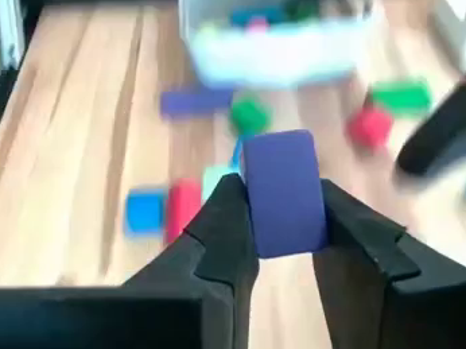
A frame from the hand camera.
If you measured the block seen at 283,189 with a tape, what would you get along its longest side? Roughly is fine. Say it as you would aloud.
Twenty-five millimetres
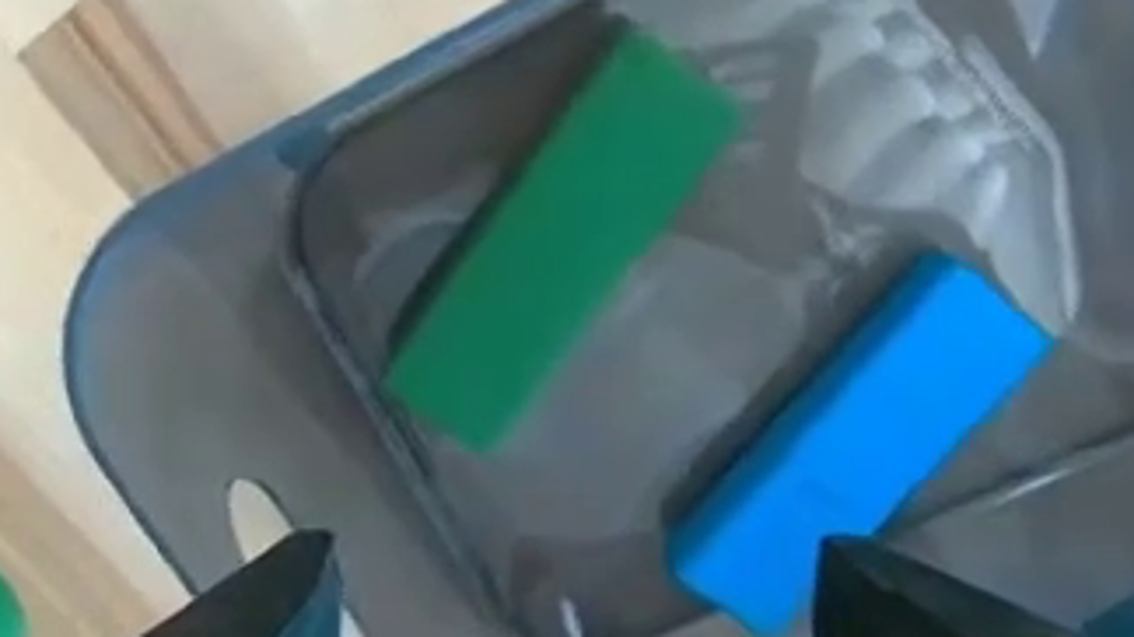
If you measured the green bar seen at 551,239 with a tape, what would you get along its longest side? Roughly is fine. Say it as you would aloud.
Seventy-seven millimetres
